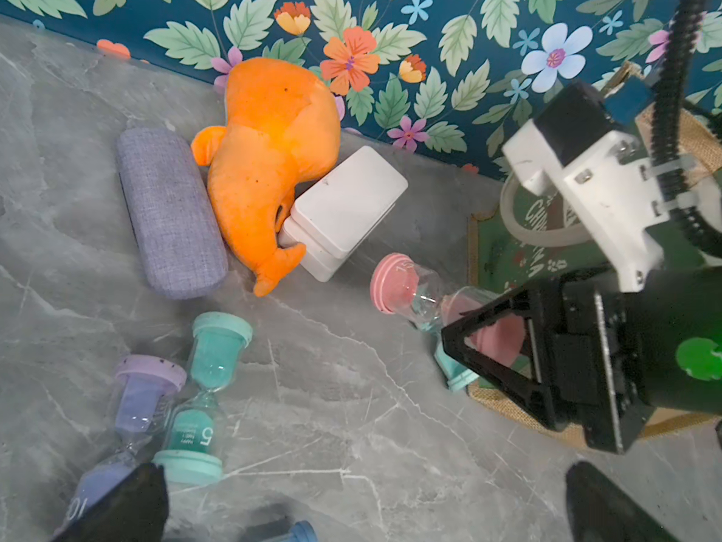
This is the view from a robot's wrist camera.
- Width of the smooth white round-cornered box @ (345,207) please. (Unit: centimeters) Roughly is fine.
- From the image, the width of the smooth white round-cornered box @ (345,207) is estimated at 7 centimeters.
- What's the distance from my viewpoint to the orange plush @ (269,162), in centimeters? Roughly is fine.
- From where the picture was taken, the orange plush @ (269,162) is about 36 centimeters away.
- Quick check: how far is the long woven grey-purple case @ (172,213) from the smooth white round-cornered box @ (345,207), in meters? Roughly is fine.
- Straight-line distance, the long woven grey-purple case @ (172,213) to the smooth white round-cornered box @ (345,207): 0.15 meters.
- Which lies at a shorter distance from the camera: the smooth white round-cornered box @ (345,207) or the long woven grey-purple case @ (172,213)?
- For the smooth white round-cornered box @ (345,207) versus the long woven grey-purple case @ (172,213), closer to the camera is the long woven grey-purple case.
